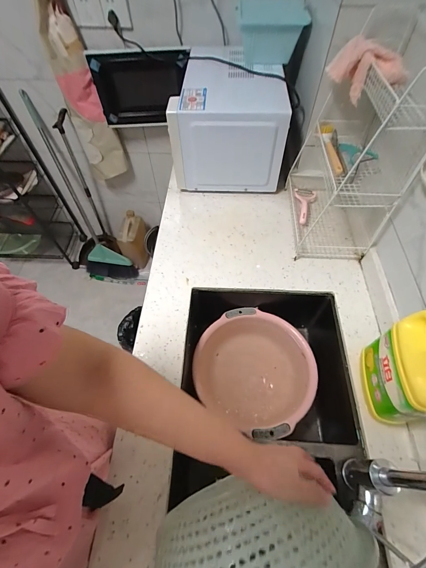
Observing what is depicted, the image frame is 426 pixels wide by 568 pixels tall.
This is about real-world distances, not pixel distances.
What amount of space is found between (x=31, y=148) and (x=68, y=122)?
0.309 metres

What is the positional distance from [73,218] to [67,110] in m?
0.684

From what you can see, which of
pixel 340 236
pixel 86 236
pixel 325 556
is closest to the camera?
pixel 325 556

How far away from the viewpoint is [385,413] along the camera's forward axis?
1.651 feet

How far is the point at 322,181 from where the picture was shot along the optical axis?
0.891 m

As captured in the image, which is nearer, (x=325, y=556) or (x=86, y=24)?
(x=325, y=556)

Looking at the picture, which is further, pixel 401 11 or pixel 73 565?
pixel 401 11

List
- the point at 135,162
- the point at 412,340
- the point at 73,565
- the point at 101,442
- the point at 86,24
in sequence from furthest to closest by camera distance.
the point at 135,162 > the point at 86,24 > the point at 101,442 > the point at 412,340 > the point at 73,565

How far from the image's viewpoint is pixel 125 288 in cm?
168.3

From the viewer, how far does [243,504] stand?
0.332 m

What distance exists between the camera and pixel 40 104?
115.1 cm

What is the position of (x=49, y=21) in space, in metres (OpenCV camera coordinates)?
(-0.537, -0.861, 0.918)

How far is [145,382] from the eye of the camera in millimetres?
318

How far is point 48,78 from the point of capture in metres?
1.062

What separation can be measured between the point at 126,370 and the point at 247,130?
0.694 meters

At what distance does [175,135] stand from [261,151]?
252 millimetres

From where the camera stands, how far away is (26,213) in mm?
1492

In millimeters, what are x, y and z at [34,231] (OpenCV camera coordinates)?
(-988, -294, 1553)

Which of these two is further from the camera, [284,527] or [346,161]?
[346,161]

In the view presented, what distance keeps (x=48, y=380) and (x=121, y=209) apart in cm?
153.1

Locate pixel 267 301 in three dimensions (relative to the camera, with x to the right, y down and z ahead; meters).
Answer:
(0.153, 0.050, 0.787)

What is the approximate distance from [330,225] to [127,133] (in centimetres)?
98.0

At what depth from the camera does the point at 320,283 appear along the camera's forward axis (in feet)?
2.395
